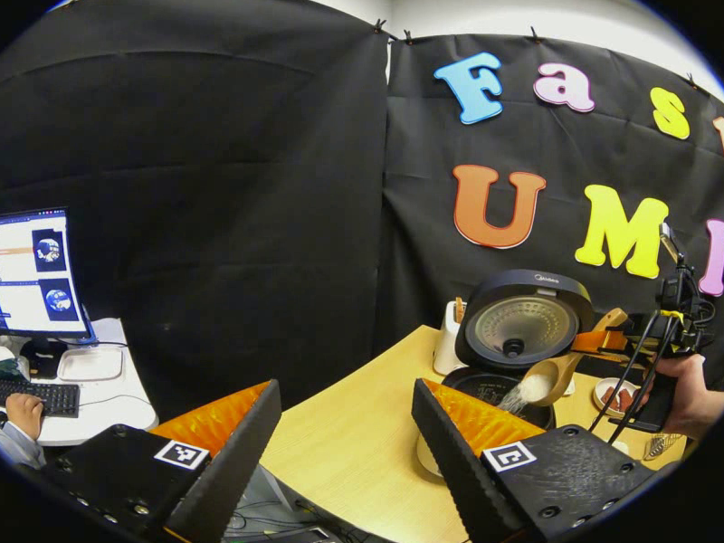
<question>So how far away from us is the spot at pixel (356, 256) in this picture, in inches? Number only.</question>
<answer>39.6</answer>
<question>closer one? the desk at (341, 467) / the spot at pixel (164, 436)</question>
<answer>spot at pixel (164, 436)</answer>
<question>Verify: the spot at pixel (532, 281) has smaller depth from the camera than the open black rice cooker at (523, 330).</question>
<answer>yes</answer>
